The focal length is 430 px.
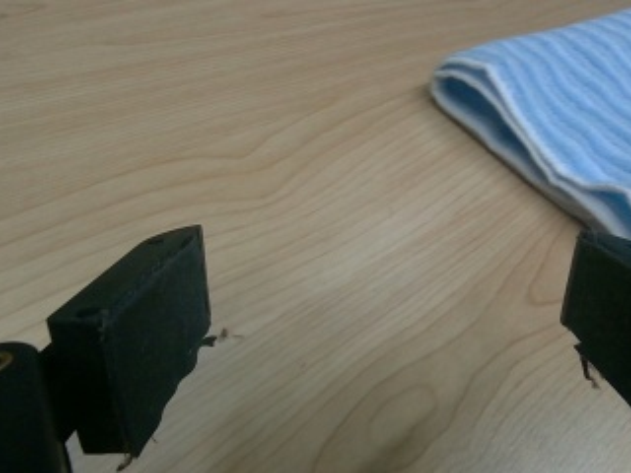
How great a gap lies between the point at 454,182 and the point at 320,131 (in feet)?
0.217

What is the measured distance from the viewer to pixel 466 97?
8.25 inches

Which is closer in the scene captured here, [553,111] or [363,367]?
[363,367]

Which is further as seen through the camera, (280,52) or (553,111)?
(280,52)

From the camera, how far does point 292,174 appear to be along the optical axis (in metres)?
0.182

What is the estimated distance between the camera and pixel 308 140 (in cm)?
19.6

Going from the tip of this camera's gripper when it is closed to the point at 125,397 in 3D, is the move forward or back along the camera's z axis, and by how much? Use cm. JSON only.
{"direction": "back", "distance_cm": 4.3}

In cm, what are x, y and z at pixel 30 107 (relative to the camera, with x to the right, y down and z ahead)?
(-12.4, -5.6, 19.5)

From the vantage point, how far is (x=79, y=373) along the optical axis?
65 mm

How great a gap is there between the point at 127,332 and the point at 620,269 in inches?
3.37

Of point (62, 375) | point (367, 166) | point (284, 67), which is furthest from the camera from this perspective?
point (284, 67)

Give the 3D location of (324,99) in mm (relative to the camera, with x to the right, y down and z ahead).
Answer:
(5, -69, 217)

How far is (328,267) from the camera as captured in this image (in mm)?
154

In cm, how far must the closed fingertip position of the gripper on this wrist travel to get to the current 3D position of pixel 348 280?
4.3

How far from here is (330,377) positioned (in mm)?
129

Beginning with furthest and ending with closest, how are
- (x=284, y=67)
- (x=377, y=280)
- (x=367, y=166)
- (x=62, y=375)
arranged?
(x=284, y=67)
(x=367, y=166)
(x=377, y=280)
(x=62, y=375)

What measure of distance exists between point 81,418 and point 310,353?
7.5 cm

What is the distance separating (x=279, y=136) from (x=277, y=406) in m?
0.119

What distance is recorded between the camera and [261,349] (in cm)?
13.3

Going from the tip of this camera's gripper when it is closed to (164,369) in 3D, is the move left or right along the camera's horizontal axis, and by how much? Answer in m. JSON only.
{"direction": "left", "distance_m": 0.045}

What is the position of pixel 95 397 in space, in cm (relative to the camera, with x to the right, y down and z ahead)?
(-3.3, 2.4, 6.6)

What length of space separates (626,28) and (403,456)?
0.954 feet

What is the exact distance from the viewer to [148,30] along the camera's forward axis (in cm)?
24.4

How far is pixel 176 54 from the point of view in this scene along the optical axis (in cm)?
23.1

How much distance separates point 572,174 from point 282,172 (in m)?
0.126

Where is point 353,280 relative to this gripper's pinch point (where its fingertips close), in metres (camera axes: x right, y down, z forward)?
(-0.004, 0.014, 0.040)

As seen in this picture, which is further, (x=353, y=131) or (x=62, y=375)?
(x=353, y=131)
